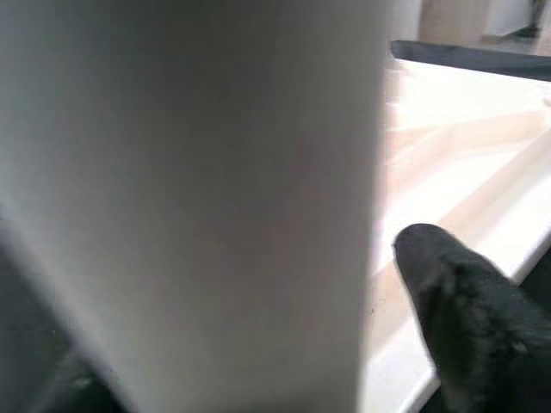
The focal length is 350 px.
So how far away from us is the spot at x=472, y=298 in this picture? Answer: Approx. 2.5 in.
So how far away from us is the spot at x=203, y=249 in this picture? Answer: Approx. 2.1 in.
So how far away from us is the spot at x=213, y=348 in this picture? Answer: Approx. 2.5 in.
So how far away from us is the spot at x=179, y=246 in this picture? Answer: Approx. 2.1 in.
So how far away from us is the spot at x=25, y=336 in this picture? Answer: Approx. 8.7 in.
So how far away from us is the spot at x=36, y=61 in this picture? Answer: Approx. 1.6 in.
